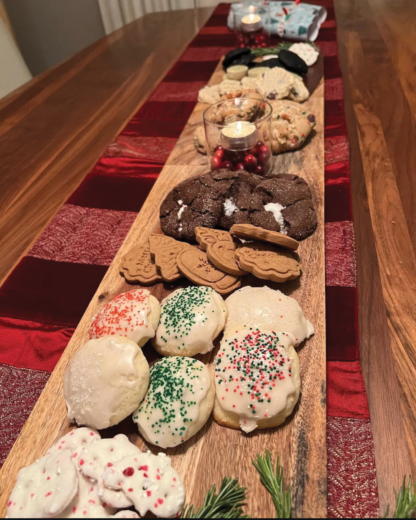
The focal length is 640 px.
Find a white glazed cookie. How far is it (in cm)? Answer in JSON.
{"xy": [256, 379], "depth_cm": 44.2}
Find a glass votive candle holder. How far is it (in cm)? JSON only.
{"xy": [240, 134], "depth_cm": 64.5}
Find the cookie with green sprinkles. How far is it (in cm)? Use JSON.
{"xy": [175, 401], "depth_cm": 43.5}
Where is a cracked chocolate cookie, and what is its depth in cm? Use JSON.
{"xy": [195, 203], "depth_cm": 58.6}
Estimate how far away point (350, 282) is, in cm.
53.6
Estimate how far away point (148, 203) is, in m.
0.647
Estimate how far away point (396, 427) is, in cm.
44.2
